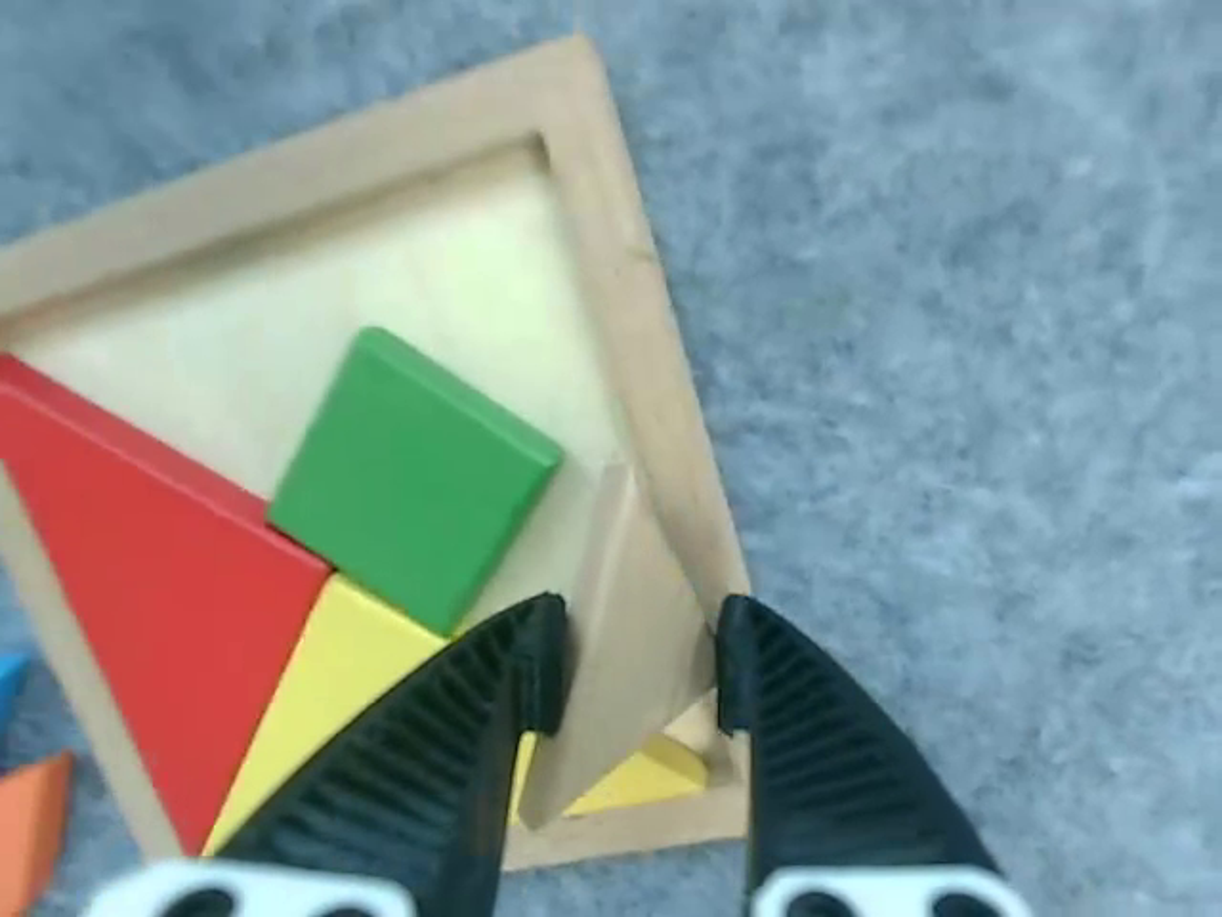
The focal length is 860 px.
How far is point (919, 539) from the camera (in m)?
0.13
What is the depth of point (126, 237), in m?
0.13
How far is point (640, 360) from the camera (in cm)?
12.1
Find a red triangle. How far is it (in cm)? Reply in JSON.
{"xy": [193, 600], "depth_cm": 14.1}
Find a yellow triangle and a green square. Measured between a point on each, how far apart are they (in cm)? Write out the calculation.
Yellow triangle: at (358, 644), depth ≈ 13.8 cm
Green square: at (413, 482), depth ≈ 13.0 cm
Offset across the image ≈ 2.8 cm
Depth offset = 13.8 - 13.0 = 0.8 cm
Straight-line distance = √(offset across the image² + depth offset²) = √(2.8² + 0.8²) = 2.9 cm
